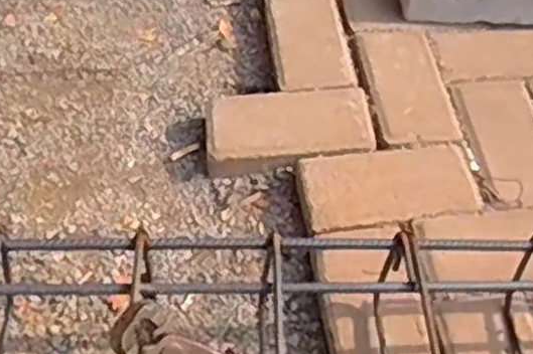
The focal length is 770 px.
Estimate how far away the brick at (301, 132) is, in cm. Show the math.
Edge pixels: (205, 140), (370, 114)
Physical size ≈ 21.3 cm
Size in pixels = sqrt((370 - 205)^2 + (140 - 114)^2) = 167 px
Distance from the camera = focal length * physical size / size in pixels = 770 * 21.3 / 167 = 98.2 cm
